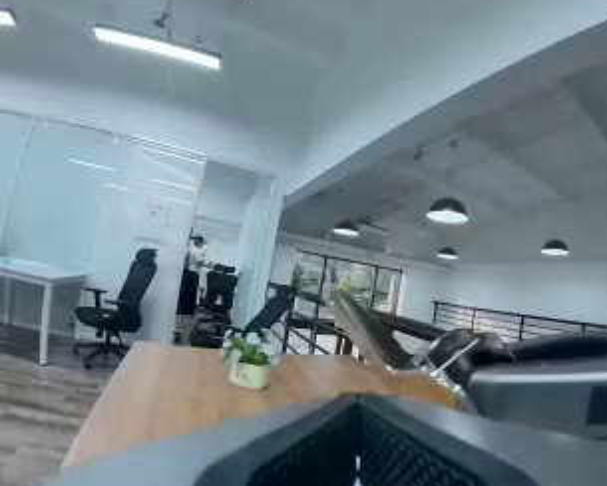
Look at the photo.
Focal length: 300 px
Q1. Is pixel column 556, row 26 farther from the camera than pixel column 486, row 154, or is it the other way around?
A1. Pixel column 486, row 154

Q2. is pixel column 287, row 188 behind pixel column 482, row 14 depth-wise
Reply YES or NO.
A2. YES

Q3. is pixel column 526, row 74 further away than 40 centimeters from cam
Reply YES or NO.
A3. YES

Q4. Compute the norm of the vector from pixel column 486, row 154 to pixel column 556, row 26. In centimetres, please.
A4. 308 centimeters

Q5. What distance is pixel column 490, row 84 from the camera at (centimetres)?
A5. 122 centimeters

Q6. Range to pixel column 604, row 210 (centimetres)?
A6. 368 centimeters

